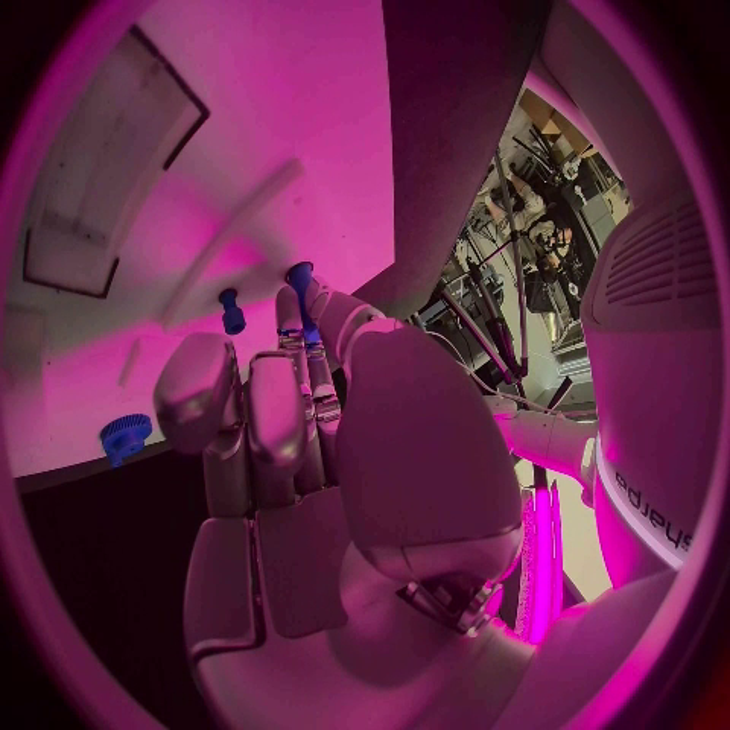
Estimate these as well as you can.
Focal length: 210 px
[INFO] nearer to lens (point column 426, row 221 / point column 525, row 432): point column 426, row 221
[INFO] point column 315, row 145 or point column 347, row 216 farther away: point column 347, row 216
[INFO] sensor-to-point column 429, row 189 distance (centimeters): 14.7
